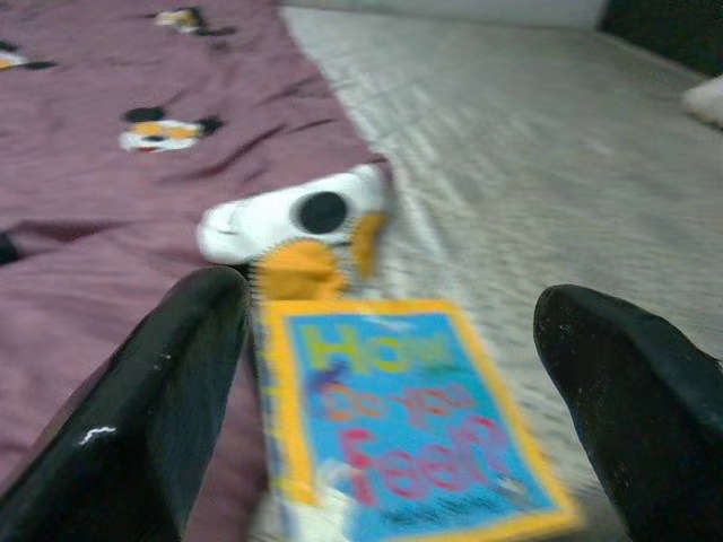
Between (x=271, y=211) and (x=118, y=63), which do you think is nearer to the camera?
(x=271, y=211)

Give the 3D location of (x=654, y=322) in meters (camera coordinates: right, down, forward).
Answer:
(0.048, 0.009, 0.074)

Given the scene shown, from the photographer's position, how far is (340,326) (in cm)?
33.4

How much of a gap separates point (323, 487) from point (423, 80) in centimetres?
80.1

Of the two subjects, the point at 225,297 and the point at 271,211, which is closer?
the point at 225,297

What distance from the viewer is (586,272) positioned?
45.0 centimetres

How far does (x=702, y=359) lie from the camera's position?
2.57 inches

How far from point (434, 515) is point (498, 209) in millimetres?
366

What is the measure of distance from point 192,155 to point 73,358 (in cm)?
34.1

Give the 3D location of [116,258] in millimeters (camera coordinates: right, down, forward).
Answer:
(-162, -7, 298)

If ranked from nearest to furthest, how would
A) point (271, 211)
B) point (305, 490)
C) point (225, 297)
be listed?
point (225, 297) → point (305, 490) → point (271, 211)

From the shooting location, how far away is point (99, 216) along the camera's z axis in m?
0.372

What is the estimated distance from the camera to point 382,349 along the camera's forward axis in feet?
1.074

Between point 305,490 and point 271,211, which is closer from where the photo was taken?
point 305,490

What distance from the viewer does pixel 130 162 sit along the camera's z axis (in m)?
0.472

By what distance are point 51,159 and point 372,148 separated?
14.23 inches

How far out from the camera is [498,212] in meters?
0.517

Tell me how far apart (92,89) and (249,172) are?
31.0 centimetres

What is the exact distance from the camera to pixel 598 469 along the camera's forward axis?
0.257 ft

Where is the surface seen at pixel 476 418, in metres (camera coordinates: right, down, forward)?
(0.074, 0.097, 0.296)

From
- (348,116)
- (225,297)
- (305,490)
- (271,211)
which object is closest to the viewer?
(225,297)

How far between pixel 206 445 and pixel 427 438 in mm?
220

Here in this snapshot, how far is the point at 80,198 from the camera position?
16.07 inches
